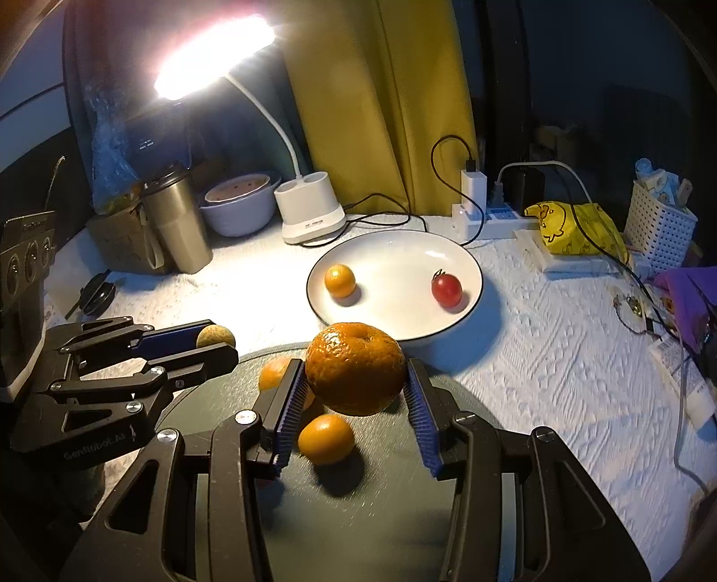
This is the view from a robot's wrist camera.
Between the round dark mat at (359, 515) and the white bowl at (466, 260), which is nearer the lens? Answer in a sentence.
Out of the white bowl at (466, 260) and the round dark mat at (359, 515), closest to the camera is the round dark mat.
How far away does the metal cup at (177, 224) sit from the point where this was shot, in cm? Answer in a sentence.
From the viewpoint of this photo, the metal cup at (177, 224) is 33 cm away.
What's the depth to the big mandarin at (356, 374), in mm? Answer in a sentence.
The estimated depth of the big mandarin at (356, 374) from the camera is 101 mm.
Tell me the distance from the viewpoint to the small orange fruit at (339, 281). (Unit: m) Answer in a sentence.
Relative to the camera, the small orange fruit at (339, 281) sits at a depth of 0.28 m.
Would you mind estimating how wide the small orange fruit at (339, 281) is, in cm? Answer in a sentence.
Width-wise, the small orange fruit at (339, 281) comes in at 3 cm.
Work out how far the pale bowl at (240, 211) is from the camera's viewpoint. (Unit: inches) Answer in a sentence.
The range from the camera to the pale bowl at (240, 211) is 15 in.
